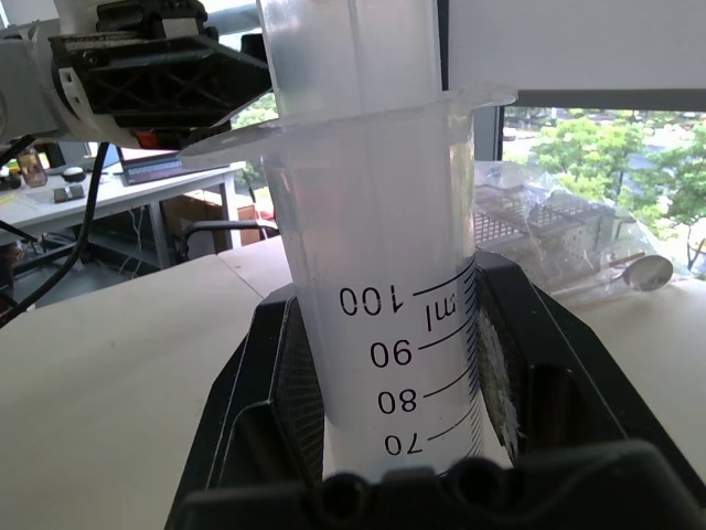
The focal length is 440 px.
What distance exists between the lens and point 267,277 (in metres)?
0.538

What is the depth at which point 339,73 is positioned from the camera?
0.220 feet

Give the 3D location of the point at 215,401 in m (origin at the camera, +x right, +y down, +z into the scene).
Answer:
(-0.020, 0.020, 0.065)

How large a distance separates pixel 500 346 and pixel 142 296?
0.507 m

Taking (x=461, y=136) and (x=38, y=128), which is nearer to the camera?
(x=461, y=136)

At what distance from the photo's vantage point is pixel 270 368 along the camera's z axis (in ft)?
0.225

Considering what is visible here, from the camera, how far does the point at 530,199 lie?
16.43 inches

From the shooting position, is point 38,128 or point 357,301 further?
point 38,128

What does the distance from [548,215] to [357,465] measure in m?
0.375

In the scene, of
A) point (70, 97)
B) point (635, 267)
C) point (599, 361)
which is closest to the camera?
point (599, 361)

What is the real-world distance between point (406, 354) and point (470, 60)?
708 millimetres

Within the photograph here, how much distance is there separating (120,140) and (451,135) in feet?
0.590

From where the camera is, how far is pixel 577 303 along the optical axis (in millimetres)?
440

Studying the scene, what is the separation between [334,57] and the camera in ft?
0.218

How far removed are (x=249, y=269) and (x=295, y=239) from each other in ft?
1.643

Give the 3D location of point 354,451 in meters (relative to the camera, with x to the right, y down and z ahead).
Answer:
(0.001, 0.037, 0.087)

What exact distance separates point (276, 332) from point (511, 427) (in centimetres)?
4.2

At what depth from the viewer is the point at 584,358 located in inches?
2.46

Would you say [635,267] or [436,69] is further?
[635,267]

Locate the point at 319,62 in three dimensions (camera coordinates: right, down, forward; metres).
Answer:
(-0.004, -0.031, 0.067)

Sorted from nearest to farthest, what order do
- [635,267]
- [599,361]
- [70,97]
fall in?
1. [599,361]
2. [70,97]
3. [635,267]

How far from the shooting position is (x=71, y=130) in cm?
20.5

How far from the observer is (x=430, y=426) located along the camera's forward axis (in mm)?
83
